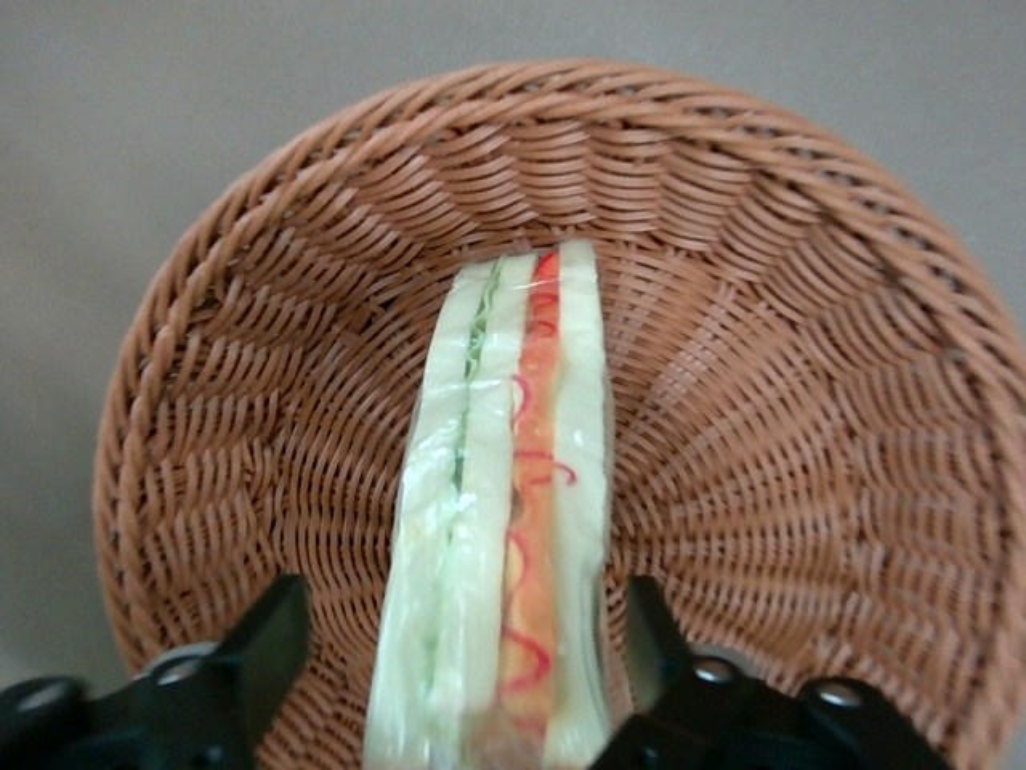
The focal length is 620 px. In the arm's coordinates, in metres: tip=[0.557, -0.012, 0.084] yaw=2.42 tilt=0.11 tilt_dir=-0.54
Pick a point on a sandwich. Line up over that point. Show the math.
Sandwich: at (504, 528)
Where the gripper would land: (471, 592)
Error right in the picture ≈ 0.012 m
Error up in the picture ≈ 0.028 m
Picture right, in the arm's axes = (cos(yaw), sin(yaw)) = (cos(2.42), sin(2.42)) = (-0.751, 0.661)
Picture up, in the arm's axes = (-sin(yaw), cos(yaw)) = (-0.661, -0.751)
Move = error right × picture right + error up × picture up = 0.012 × (-0.751, 0.661) + 0.028 × (-0.661, -0.751) = (-0.028, -0.013) m
Goal = tip + move = (0.557, -0.012) + (-0.028, -0.013) = (0.529, -0.025) m
Length of the move = √((-0.028)² + (-0.013)²) = 0.031 m
Lined up to begin with (within 0.02 m)? 0.031 ≥ 0.02, so no
